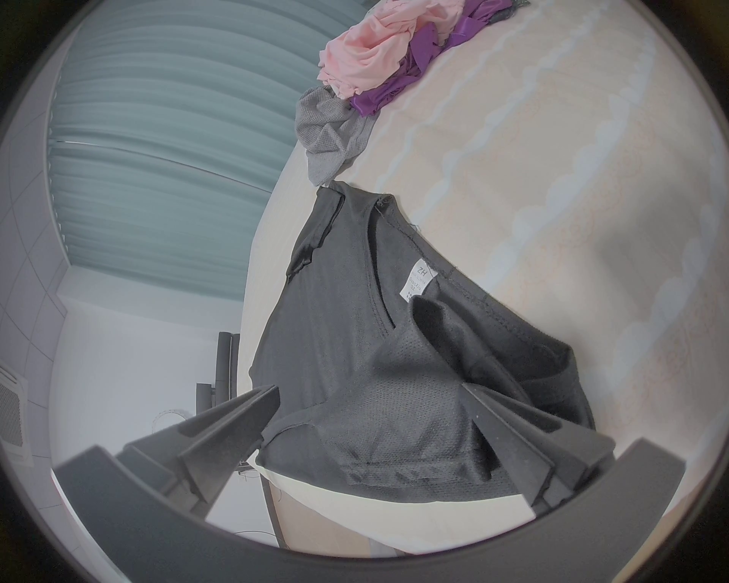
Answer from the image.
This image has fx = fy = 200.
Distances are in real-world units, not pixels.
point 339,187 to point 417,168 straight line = 12.1cm
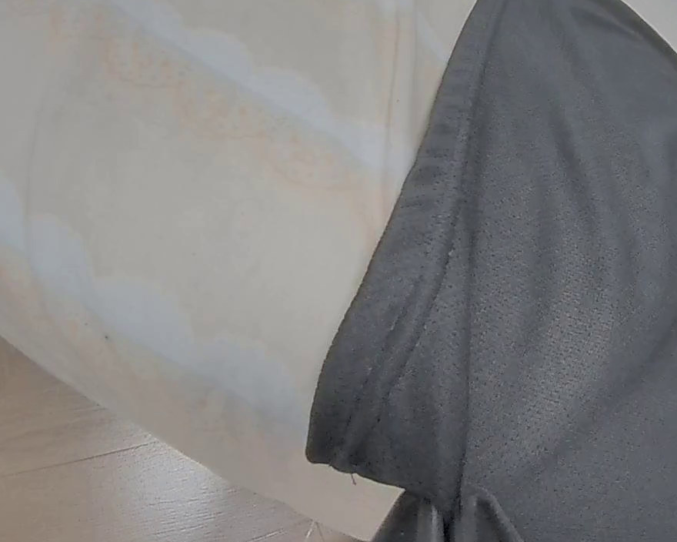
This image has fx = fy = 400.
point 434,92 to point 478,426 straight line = 11.7cm
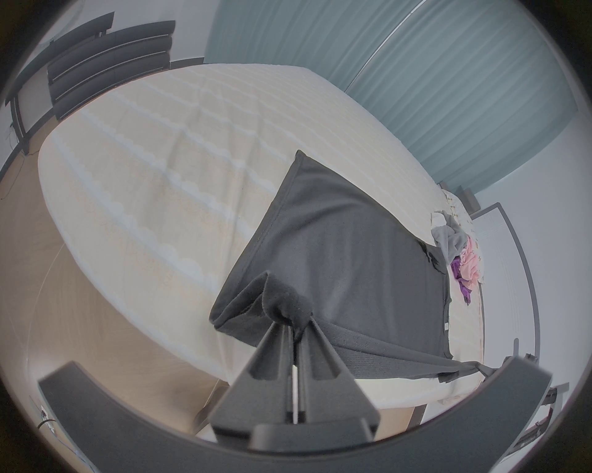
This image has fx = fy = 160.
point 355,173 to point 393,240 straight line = 17.7cm
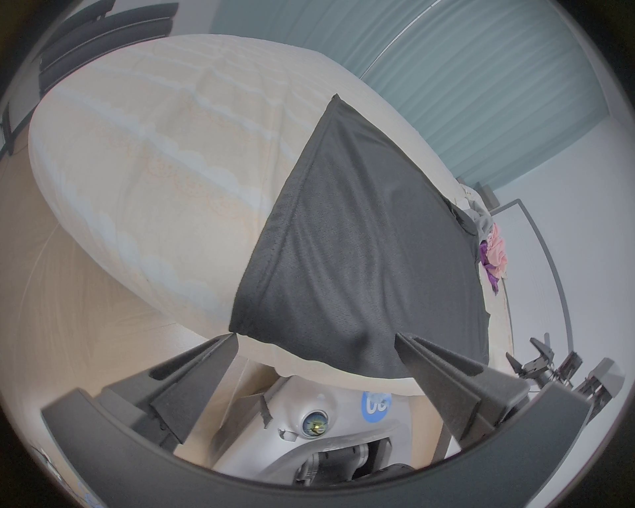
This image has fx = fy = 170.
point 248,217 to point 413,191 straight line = 30.9cm
